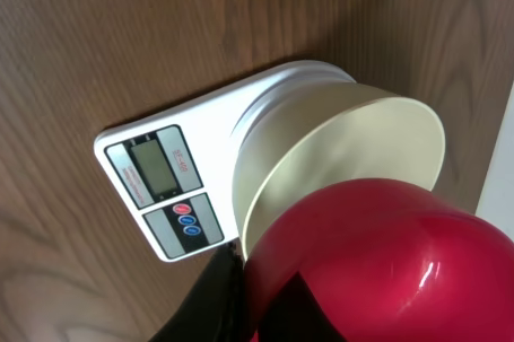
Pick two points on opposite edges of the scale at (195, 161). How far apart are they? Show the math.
Real span ≈ 22.7 cm
Edges: (129, 210), (418, 102)
Span in the image = √((418 − 129)² + (210 − 102)²) = 309 px
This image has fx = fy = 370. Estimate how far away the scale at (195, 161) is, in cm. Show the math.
Depth = focal length × real span / span in the image = 370 × 22.7 / 309 = 27.2 cm
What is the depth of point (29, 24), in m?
0.209
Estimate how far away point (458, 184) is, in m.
0.535
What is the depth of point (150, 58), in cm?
24.9
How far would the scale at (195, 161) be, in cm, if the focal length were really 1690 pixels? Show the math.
Depth = focal length × real span / span in the image = 1690 × 22.7 / 309 = 124.2 cm
